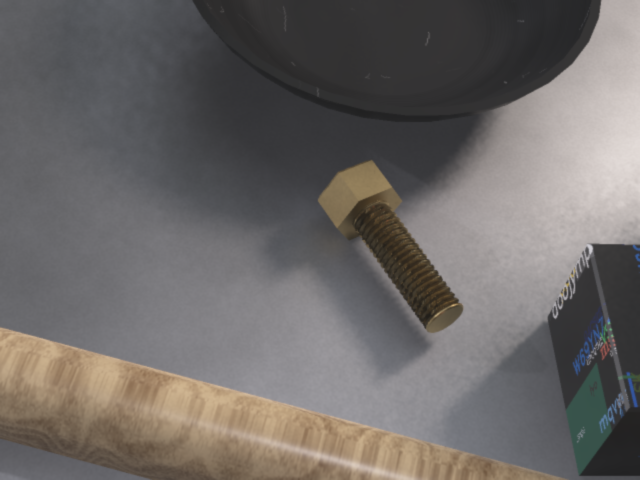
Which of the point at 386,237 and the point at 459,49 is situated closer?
the point at 386,237

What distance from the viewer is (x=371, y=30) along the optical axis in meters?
0.378

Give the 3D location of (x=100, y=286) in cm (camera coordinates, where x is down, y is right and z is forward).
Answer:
(1.2, -5.8, 31.6)

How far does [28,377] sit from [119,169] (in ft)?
0.283

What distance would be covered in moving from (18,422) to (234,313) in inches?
2.69

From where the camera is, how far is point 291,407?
279 millimetres

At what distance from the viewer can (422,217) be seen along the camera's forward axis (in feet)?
1.124

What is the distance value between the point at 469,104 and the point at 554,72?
3.0 centimetres

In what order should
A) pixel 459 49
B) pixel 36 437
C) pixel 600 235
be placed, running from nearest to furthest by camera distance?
pixel 36 437 → pixel 600 235 → pixel 459 49

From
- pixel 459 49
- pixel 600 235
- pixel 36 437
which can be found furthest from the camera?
pixel 459 49

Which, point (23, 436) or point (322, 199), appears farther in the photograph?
point (322, 199)

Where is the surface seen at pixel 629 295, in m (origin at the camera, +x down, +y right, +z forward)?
(0.013, 0.075, 0.289)

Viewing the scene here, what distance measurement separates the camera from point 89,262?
0.320 meters

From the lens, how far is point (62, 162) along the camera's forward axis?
338 mm

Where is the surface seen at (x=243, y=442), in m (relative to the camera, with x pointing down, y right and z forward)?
(0.046, -0.017, 0.268)

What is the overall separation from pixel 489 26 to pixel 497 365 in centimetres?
12.3

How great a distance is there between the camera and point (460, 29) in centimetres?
38.3

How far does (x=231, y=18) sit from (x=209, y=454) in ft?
0.484

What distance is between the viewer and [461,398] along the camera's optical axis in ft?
1.017

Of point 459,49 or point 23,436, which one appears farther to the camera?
point 459,49

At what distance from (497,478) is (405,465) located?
0.070 feet

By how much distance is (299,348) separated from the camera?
1.026ft

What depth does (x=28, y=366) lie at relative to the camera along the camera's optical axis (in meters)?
0.272
